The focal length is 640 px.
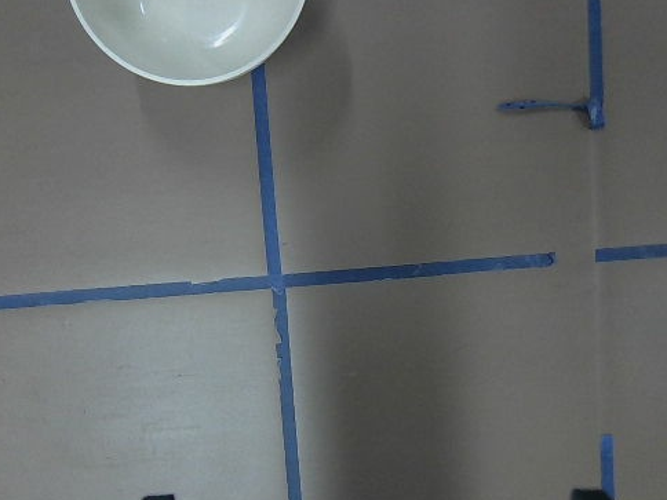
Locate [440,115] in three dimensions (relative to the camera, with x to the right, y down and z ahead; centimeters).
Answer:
(7.7, -9.8, 47.1)

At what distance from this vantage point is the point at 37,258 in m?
0.46

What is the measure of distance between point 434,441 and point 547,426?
0.09 metres

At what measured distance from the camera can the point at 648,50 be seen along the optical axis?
18.68 inches

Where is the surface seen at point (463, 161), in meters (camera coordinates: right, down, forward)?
(0.095, -0.064, 0.473)

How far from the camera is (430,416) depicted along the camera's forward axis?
1.576ft

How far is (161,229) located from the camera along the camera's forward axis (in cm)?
46.7

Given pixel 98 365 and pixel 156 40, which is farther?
pixel 98 365

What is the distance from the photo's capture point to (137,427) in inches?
18.60

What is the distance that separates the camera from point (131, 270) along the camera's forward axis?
1.533ft

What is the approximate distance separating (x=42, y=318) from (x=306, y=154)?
0.753ft

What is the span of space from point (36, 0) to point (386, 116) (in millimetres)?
262

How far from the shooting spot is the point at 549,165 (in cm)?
47.5

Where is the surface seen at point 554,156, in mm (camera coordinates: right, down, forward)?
(162, -68, 475)

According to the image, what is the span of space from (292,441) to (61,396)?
176mm

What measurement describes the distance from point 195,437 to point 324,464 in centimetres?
10.0

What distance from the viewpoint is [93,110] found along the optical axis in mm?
461

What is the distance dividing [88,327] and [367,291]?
208mm

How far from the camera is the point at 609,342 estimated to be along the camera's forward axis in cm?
48.3

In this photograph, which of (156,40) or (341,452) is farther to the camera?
(341,452)
